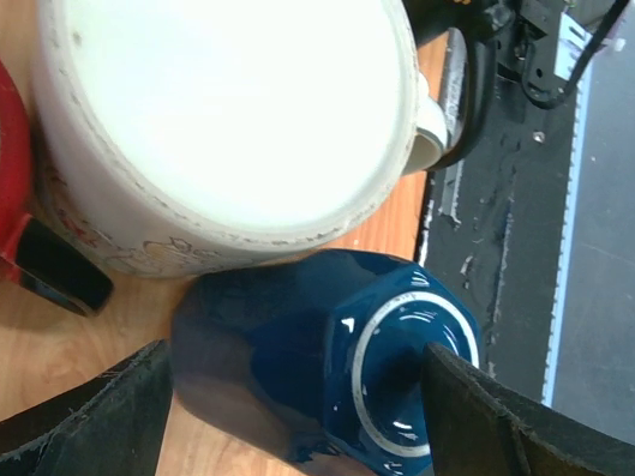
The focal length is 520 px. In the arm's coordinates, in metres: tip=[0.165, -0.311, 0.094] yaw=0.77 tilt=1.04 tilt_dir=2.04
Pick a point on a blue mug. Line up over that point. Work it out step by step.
Blue mug: pixel (305, 332)
Where the gripper would land: (293, 353)
Offset right in the picture ~ -0.001 m
Offset up in the picture ~ 0.006 m
Picture right, in the arm's axes = (cos(yaw), sin(yaw)) = (cos(0.77), sin(0.77)) = (0.718, 0.696)
Picture up, in the arm's axes = (-sin(yaw), cos(yaw)) = (-0.696, 0.718)
Move = offset right * picture right + offset up * picture up = -0.001 * (0.718, 0.696) + 0.006 * (-0.696, 0.718) = (-0.005, 0.004) m
Goal = tip + move = (0.165, -0.311) + (-0.005, 0.004) = (0.160, -0.307) m
Distance to move = sqrt((-0.005)**2 + 0.004**2) = 0.006 m
Lined up before moving (within 0.02 m)? 0.006 < 0.02, so yes
